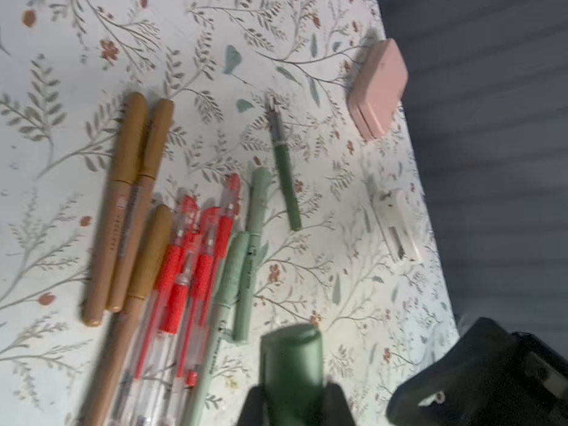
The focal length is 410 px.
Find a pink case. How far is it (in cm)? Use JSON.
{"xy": [373, 100], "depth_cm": 51.5}
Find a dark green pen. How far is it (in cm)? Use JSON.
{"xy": [273, 112], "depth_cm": 39.3}
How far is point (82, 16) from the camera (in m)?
0.26
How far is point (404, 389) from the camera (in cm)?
16.8
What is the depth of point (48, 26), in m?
0.24
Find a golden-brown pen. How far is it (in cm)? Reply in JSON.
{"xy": [128, 322], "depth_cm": 24.2}
